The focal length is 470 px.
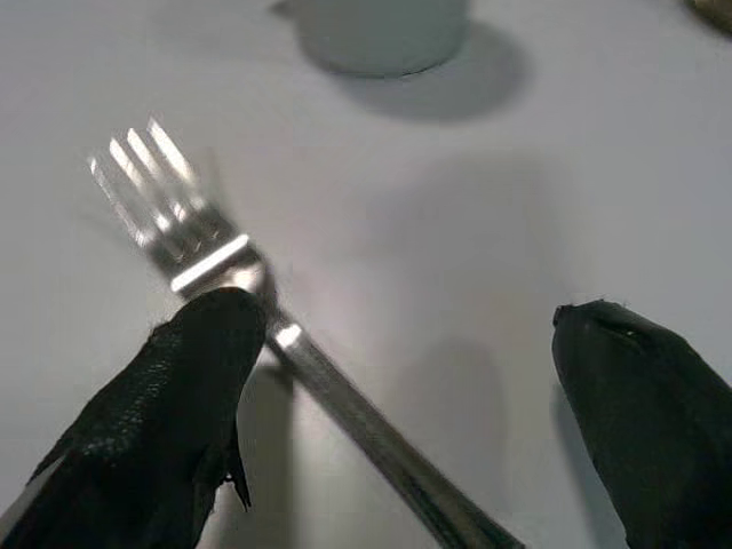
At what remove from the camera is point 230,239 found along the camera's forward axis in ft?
0.441

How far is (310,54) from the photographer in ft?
0.601

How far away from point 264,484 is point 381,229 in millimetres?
75

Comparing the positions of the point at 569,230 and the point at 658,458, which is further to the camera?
the point at 569,230

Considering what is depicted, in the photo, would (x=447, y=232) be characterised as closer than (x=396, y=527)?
No

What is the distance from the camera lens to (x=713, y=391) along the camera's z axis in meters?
0.064

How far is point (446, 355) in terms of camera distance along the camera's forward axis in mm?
117

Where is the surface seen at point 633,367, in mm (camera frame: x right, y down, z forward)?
(42, 15, 73)

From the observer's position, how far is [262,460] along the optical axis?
0.104 m

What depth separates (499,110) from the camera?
0.170 metres

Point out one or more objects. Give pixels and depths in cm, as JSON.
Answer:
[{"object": "silver fork", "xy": [254, 276], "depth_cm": 12.8}]

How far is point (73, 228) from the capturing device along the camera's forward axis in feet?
0.440

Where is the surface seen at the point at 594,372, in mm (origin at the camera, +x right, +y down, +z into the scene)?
(40, 18, 83)

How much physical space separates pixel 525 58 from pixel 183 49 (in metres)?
0.137

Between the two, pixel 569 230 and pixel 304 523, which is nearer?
pixel 304 523

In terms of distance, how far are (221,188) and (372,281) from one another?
0.057m

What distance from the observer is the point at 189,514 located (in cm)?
6.8
